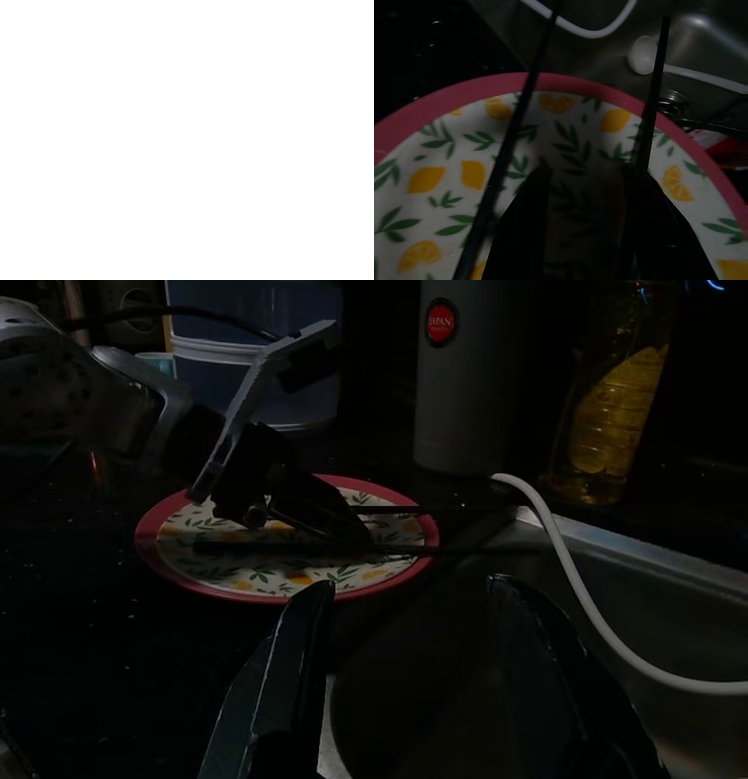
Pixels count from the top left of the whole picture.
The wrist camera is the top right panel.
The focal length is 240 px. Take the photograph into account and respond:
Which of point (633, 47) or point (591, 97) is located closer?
point (591, 97)

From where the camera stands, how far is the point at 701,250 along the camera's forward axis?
6.7cm

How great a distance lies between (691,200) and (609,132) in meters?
0.054

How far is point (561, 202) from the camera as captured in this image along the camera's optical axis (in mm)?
110

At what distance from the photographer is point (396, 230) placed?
108 mm

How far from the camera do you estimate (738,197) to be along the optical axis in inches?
4.45

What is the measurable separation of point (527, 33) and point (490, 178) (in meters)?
0.214

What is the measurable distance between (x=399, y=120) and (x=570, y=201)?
0.101m

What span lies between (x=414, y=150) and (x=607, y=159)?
10.3 centimetres

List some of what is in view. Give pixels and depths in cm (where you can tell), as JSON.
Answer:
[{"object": "chopsticks", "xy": [511, 134], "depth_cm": 12.7}, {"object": "white spoon", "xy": [643, 56]}]

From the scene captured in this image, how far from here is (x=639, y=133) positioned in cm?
13.2

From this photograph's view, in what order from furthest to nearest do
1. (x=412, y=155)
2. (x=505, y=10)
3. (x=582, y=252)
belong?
(x=505, y=10) > (x=412, y=155) > (x=582, y=252)

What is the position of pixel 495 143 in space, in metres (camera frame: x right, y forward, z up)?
(-0.039, 0.132, -0.002)

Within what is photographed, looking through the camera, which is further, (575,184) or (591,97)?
(591,97)

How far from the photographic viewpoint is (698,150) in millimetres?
124

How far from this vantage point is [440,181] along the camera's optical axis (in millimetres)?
120

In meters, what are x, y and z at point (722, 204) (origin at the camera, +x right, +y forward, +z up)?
(0.078, 0.113, -0.032)

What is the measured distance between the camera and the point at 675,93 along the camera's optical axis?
448 millimetres
